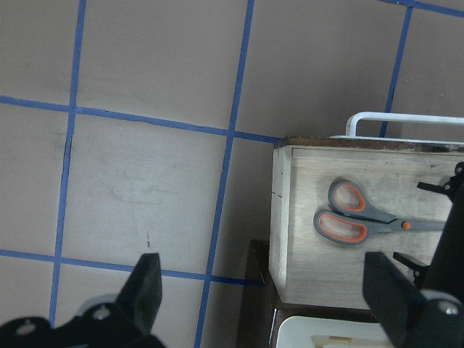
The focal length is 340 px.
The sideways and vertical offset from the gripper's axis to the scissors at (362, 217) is 5 inches right and 3 inches down.
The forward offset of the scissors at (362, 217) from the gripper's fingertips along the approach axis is 10 inches.
